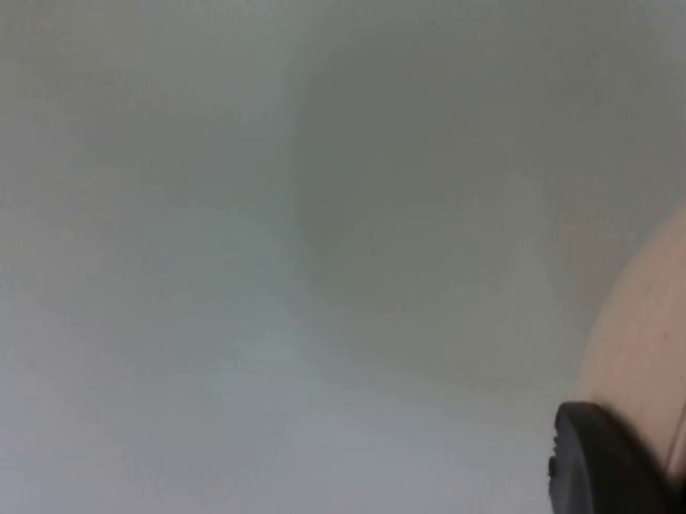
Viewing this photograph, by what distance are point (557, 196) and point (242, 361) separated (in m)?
0.113

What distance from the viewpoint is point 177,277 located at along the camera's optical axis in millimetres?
189

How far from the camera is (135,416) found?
0.192 m

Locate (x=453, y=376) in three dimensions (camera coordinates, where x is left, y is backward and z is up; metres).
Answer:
(-0.035, -0.216, -0.035)

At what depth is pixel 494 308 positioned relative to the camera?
0.215 meters

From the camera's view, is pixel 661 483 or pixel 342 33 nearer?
pixel 661 483

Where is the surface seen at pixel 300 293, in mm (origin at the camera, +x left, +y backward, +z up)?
(14, -198, -8)

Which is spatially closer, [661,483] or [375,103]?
[661,483]

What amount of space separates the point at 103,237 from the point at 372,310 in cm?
8.1

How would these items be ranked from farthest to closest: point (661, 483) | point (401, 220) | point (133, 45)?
point (401, 220) > point (133, 45) > point (661, 483)

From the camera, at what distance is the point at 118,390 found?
0.190 m

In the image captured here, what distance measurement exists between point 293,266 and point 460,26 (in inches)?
3.43

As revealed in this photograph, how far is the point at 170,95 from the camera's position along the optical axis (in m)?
0.180

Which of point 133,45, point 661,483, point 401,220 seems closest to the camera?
point 661,483

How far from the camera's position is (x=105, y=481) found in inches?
7.61

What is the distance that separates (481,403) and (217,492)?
3.53 inches

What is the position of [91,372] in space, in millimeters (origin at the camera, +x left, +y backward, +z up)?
(72, -187, -29)

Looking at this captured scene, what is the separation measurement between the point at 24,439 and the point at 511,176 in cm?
16.4

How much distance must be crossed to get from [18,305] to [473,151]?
13.8cm

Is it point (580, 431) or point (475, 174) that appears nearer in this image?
point (580, 431)

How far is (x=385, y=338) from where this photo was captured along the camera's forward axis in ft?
0.681

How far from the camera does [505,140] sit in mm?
206

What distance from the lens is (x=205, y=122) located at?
184 millimetres
